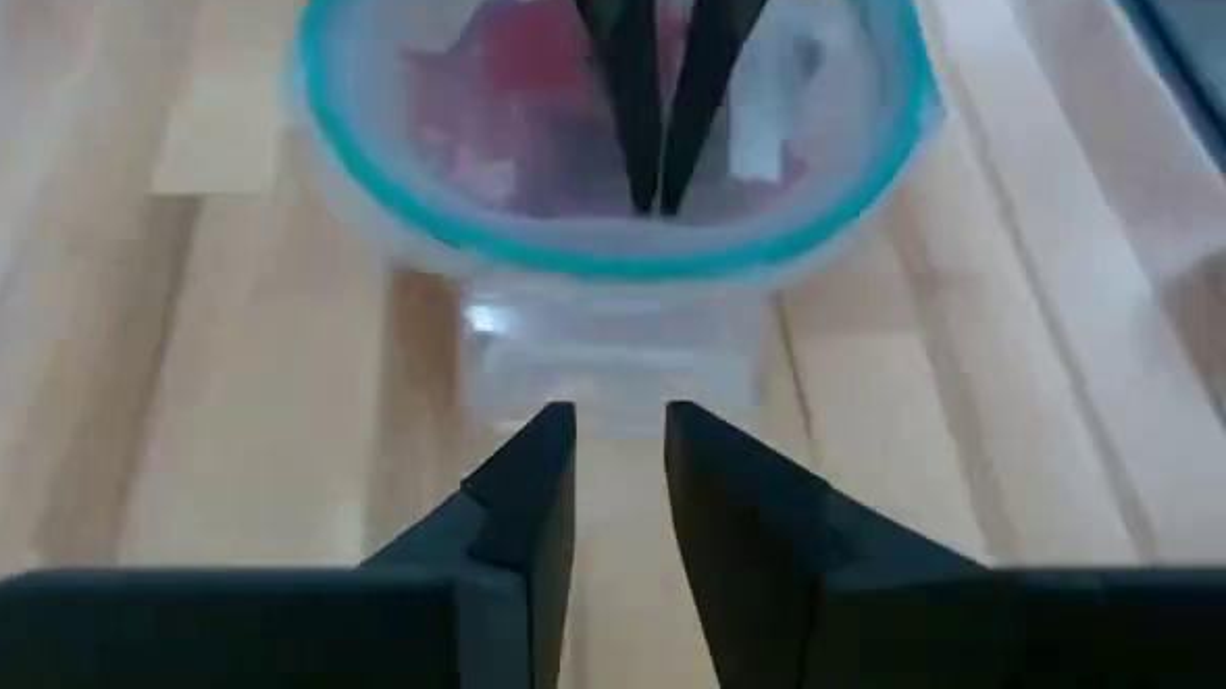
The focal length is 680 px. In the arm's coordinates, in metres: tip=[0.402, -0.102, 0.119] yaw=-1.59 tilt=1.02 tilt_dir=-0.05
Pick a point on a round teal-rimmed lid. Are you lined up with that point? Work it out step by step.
Round teal-rimmed lid: pixel (340, 134)
Where the gripper would land if lowered vertically: (588, 612)
Error right in the picture: about -0.063 m
Error up in the picture: about 0.080 m
Picture right, in the arm's axes = (cos(yaw), sin(yaw)) = (cos(-1.59), sin(-1.59)) = (-0.019, -1.000)
Picture up, in the arm's axes = (-sin(yaw), cos(yaw)) = (1.000, -0.019)
Move = error right * picture right + error up * picture up = -0.063 * (-0.019, -1.000) + 0.080 * (1.000, -0.019) = (0.081, 0.061) m
New position = tip + move = (0.402, -0.102) + (0.081, 0.061) = (0.483, -0.041) m
Length of the move = sqrt(0.081^2 + 0.061^2) = 0.101 m
Lined up (within 0.02 m)? 0.101 >= 0.02, so no
